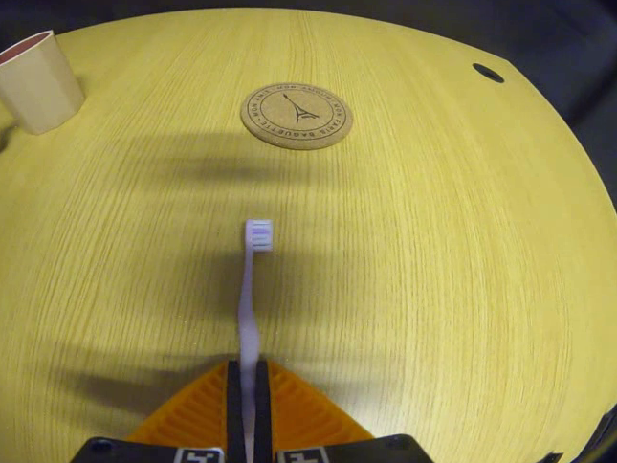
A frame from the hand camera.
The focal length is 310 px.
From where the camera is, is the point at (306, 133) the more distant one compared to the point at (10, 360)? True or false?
True.
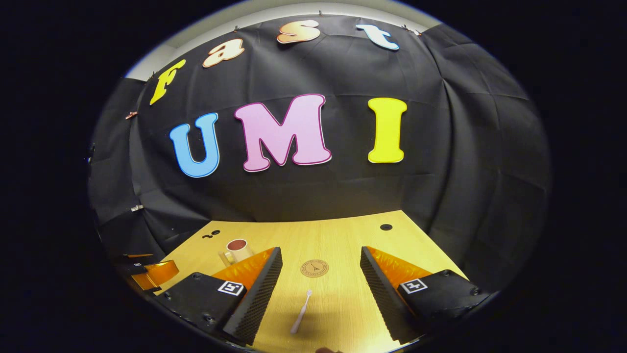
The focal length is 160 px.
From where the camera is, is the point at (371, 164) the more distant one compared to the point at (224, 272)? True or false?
True.
